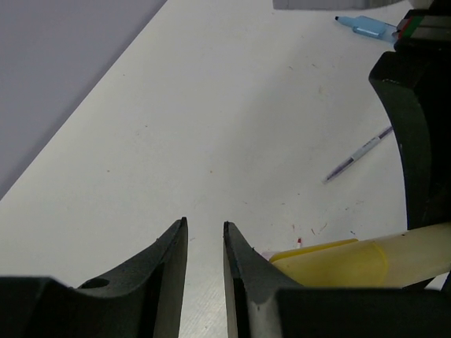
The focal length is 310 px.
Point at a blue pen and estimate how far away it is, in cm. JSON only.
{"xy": [368, 26], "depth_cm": 47.9}
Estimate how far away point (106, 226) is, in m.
0.501
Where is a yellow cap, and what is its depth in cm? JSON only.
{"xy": [337, 264], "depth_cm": 10.1}
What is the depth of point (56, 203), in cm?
53.5
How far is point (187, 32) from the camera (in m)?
0.568
